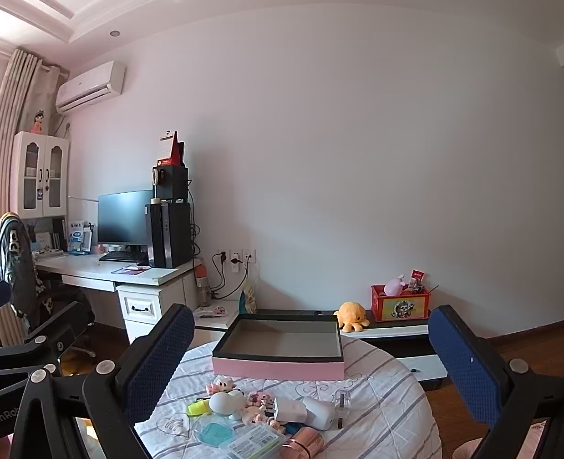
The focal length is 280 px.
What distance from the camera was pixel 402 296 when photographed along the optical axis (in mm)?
1445

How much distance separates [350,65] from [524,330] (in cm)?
242.1

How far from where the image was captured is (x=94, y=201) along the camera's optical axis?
1958 mm

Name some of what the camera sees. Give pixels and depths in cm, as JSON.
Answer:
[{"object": "desk", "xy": [134, 280], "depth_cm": 131.2}, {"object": "red box", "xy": [400, 302], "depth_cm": 144.7}, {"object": "round table", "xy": [374, 458], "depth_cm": 28.7}]

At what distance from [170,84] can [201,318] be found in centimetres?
166.5

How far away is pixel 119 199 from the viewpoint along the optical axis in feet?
5.662

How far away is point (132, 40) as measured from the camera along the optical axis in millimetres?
1814

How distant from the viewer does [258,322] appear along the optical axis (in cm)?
76.9

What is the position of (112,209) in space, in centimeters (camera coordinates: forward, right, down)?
(173.9, -121.3, -13.5)

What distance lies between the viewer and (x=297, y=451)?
0.977 ft

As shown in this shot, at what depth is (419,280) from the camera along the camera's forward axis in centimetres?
158.1

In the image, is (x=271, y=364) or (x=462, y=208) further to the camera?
(x=462, y=208)

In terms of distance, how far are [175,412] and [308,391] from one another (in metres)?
0.263

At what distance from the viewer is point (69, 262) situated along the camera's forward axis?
5.325ft

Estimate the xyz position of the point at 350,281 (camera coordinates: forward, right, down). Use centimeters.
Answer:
(169.0, 42.1, 32.7)

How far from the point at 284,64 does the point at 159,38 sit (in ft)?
3.857

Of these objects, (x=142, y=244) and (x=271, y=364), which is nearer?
(x=271, y=364)

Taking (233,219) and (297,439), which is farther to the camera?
(233,219)
